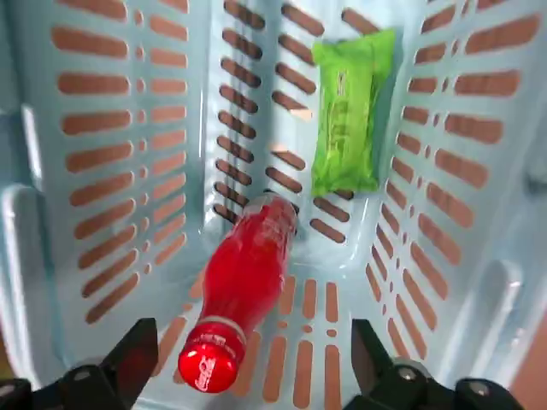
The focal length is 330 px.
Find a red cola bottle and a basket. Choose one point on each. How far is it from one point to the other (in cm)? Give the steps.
Red cola bottle: at (245, 281), depth ~ 17.4 cm
Basket: at (102, 128), depth ~ 18.4 cm
Difference in the image plane ~ 11.6 cm
Depth difference = 18.4 - 17.4 = 1.0 cm
Straight-line distance = sqrt(difference in the image plane**2 + depth difference**2) = sqrt(11.6**2 + 1.0**2) = 11.6 cm
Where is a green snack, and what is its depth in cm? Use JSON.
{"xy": [349, 110], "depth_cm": 24.3}
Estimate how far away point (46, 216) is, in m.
0.158
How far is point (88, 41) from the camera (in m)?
0.162
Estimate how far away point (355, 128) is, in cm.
24.6
